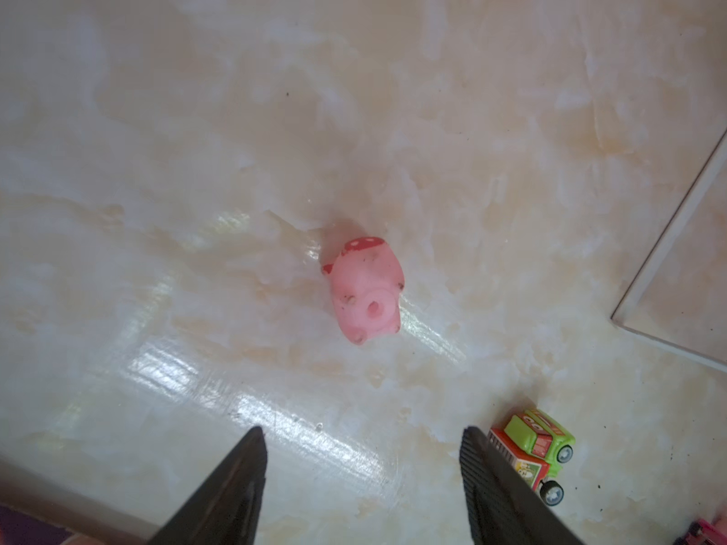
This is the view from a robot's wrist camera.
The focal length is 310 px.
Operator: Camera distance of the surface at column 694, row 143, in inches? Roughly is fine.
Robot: It's roughly 8 in from the lens.
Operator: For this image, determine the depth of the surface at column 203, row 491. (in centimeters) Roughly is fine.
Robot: 7 cm, roughly.
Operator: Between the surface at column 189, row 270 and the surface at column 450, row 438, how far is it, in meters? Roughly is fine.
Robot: Roughly 0.17 m in a straight line.
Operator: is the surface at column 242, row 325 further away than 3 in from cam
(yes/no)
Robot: yes
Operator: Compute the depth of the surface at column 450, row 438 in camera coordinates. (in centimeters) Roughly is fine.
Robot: Its depth is about 19 cm.
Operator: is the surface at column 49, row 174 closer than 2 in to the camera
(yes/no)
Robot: no
